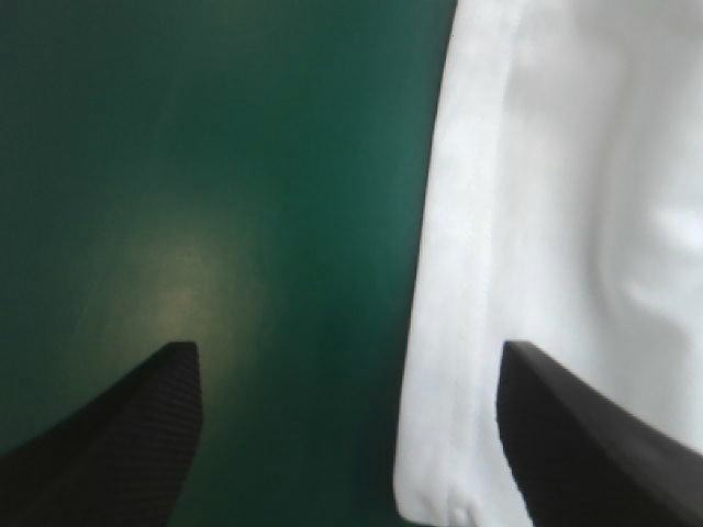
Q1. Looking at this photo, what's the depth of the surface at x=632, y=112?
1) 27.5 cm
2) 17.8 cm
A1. 2)

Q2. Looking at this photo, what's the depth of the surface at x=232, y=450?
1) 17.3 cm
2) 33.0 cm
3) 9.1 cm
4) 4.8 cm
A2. 1)

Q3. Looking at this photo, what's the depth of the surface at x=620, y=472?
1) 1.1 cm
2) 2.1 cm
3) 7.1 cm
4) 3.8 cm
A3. 3)

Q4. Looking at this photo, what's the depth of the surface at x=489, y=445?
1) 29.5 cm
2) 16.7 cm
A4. 2)

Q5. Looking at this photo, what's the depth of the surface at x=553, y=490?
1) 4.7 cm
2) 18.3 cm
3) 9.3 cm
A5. 3)

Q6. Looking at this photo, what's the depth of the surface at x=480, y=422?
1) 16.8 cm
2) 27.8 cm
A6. 1)

